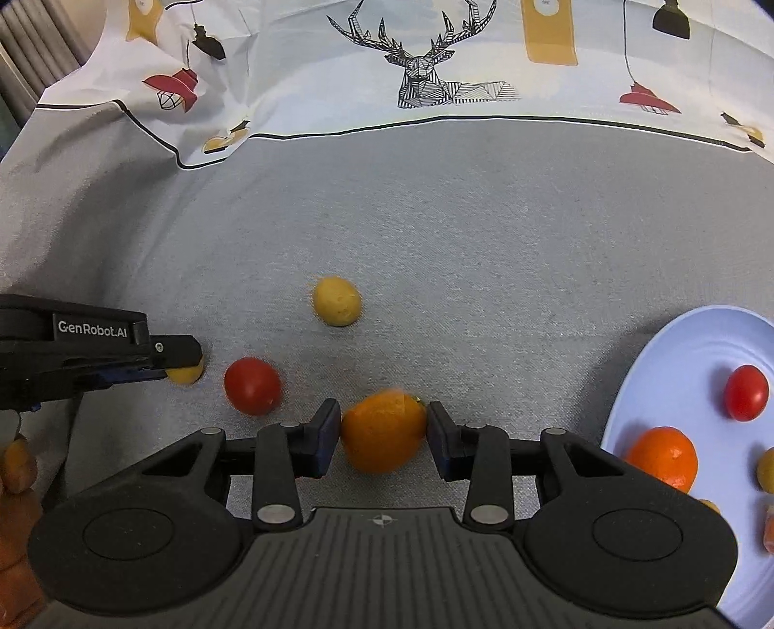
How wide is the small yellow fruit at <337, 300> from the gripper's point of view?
Somewhere near 2.8 cm.
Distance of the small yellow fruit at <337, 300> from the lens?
About 20.1 cm from the camera.
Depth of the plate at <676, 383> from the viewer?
Looks like 14.8 cm.
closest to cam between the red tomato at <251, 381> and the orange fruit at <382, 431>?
Closer: the orange fruit
